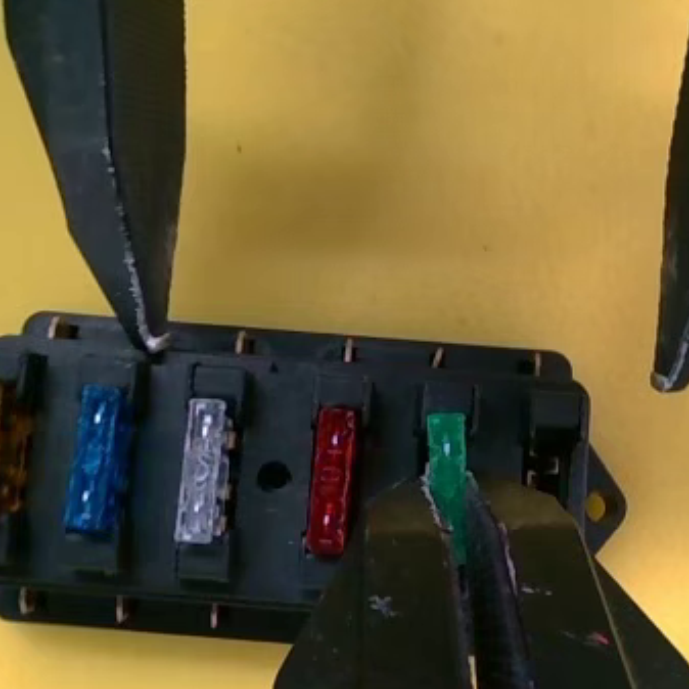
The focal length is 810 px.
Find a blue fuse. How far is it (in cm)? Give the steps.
Position in the image: (101, 485)
Edges: (90, 536), (110, 387)
Span in the image = √((110 - 90)² + (536 - 387)²) = 150 px
True span ≈ 2.1 cm
Distance = focal length · true span / span in the image = 810 · 2.1 / 150 = 11.3 cm
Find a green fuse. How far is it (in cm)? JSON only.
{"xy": [442, 454], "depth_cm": 10.8}
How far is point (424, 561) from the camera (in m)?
0.073
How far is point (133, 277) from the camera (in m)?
0.097
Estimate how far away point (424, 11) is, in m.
0.149
